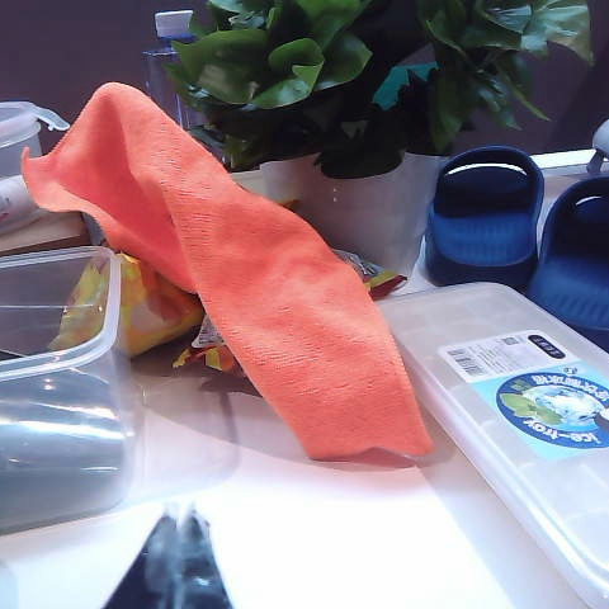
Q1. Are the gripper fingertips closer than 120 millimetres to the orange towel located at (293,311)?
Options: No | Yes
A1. No

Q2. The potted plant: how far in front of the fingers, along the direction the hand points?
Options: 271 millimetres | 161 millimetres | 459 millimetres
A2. 271 millimetres

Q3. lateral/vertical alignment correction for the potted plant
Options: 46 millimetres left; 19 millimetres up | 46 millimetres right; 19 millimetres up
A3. 46 millimetres right; 19 millimetres up

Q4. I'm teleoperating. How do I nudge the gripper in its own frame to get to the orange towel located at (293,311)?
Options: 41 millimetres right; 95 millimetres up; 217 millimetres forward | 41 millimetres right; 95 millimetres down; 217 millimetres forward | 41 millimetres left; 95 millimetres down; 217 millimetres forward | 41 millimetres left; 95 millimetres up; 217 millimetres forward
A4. 41 millimetres right; 95 millimetres down; 217 millimetres forward

